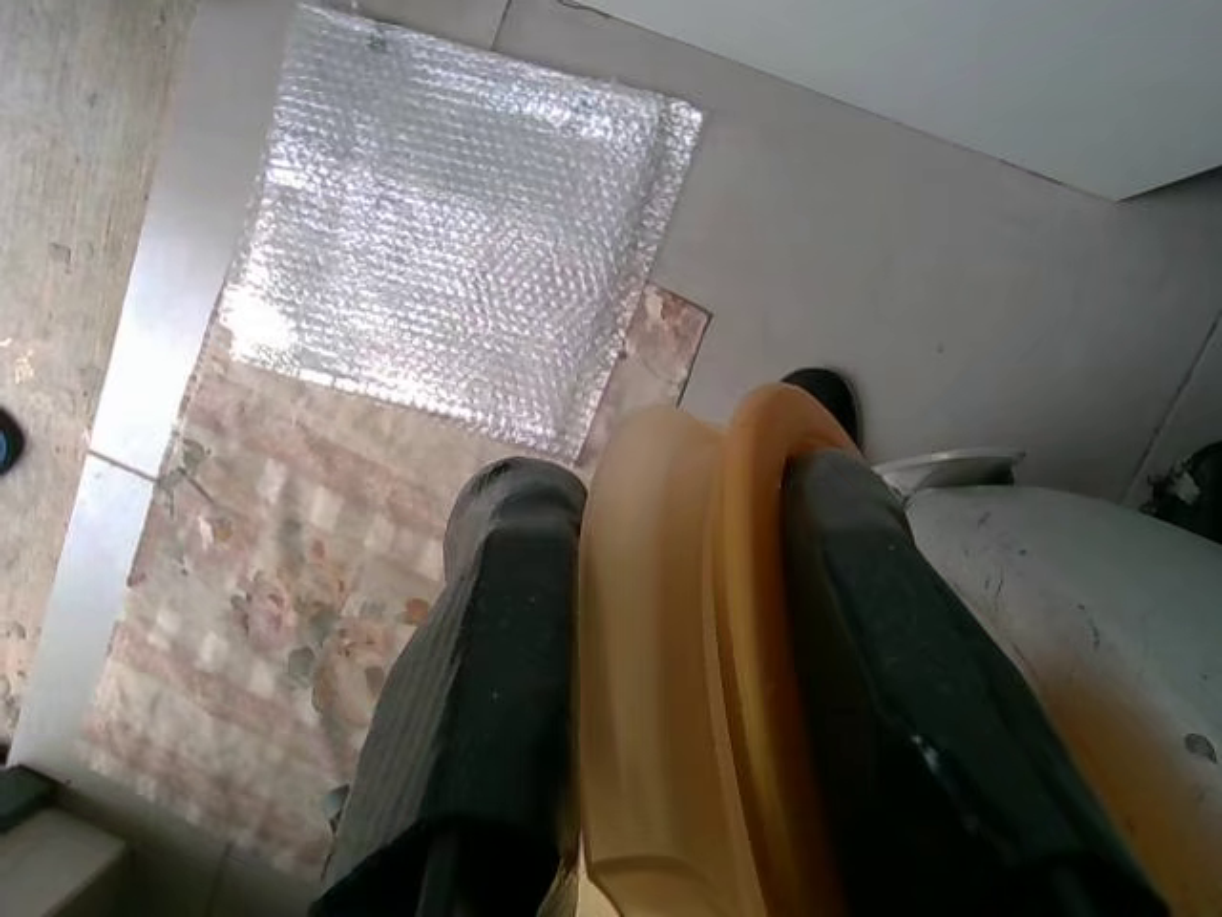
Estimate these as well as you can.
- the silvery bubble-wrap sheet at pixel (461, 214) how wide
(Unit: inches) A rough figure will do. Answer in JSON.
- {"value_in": 13}
